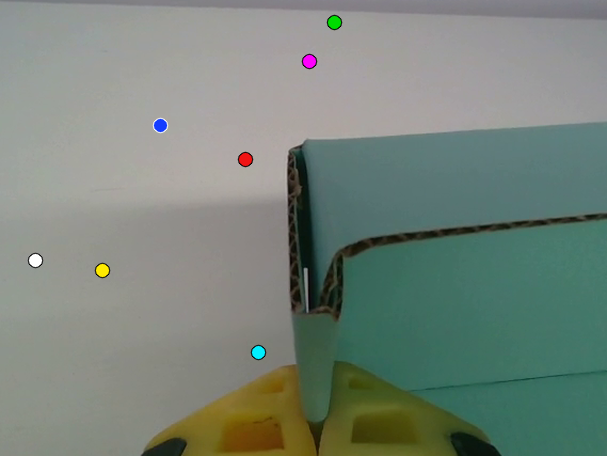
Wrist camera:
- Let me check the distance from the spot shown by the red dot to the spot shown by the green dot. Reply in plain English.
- roughly 23.8 cm
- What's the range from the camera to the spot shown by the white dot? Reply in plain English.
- Roughly 23.1 cm from the viewpoint.
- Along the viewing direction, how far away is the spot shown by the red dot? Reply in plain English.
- The spot shown by the red dot sits about 30.4 cm away.
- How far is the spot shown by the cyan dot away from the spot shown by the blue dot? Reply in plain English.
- About 19.1 cm.
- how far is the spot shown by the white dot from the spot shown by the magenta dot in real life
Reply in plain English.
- About 28.6 cm.
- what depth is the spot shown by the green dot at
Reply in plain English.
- About 45.2 cm.
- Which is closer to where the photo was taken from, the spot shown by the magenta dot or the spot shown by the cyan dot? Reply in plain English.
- The spot shown by the cyan dot is closest.
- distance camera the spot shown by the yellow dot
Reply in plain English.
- It's about 23.4 cm away.
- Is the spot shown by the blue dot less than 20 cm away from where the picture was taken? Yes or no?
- No
